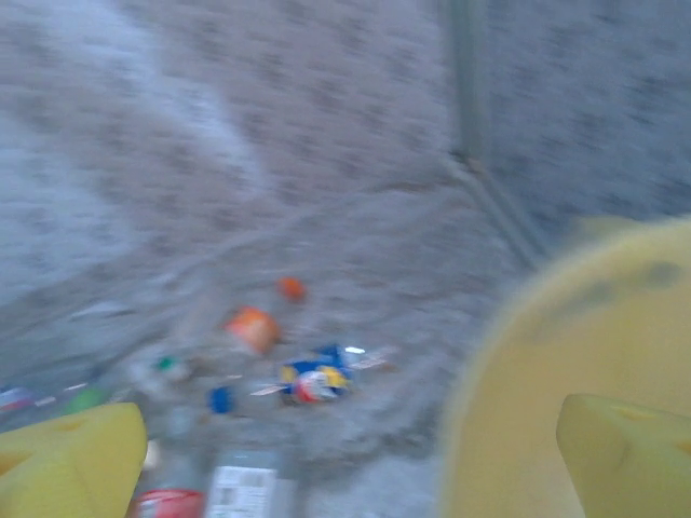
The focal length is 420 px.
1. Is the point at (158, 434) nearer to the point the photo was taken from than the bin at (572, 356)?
nope
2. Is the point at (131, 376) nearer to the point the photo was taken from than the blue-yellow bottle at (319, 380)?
nope
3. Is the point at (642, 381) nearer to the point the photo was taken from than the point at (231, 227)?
yep
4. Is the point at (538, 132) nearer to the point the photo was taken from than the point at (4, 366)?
yep
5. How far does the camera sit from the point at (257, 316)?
541 millimeters
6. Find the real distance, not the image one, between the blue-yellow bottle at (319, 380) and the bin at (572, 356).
289 millimeters
